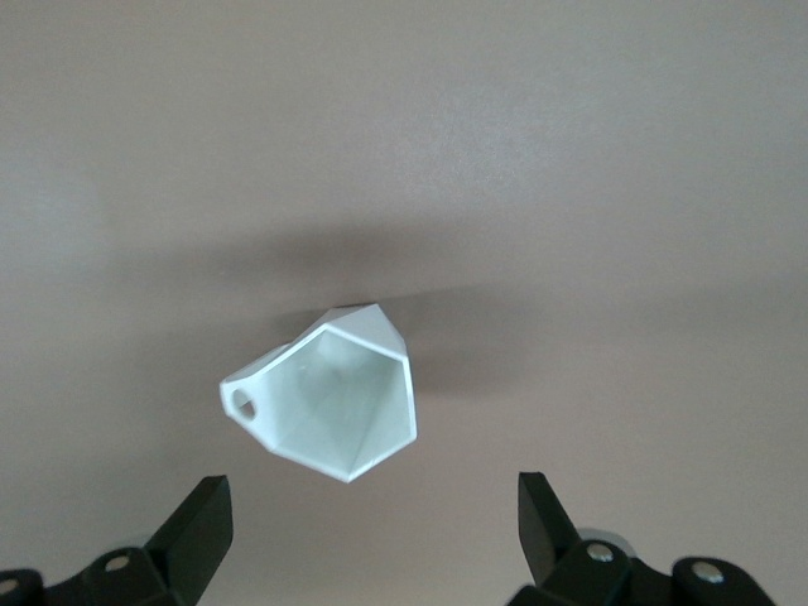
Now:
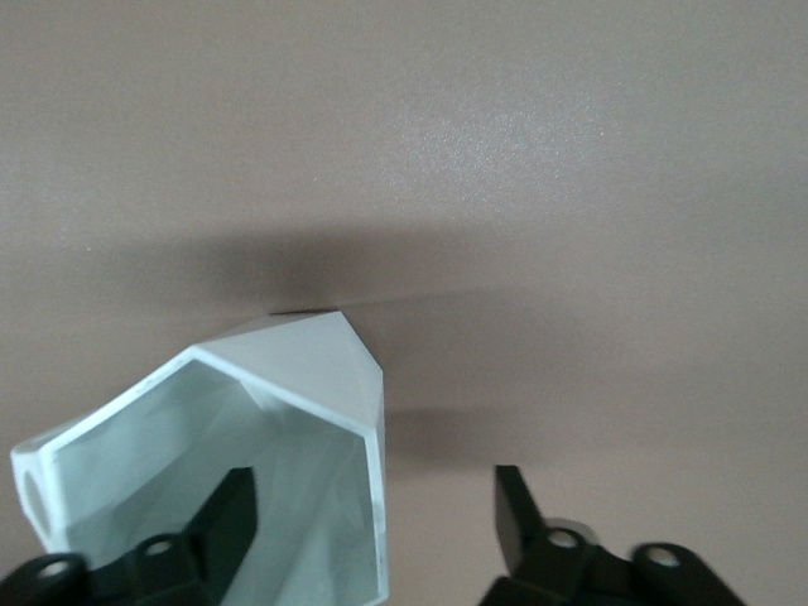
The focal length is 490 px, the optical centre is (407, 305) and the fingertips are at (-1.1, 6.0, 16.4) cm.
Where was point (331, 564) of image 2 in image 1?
[387, 427]
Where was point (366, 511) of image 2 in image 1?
[405, 399]
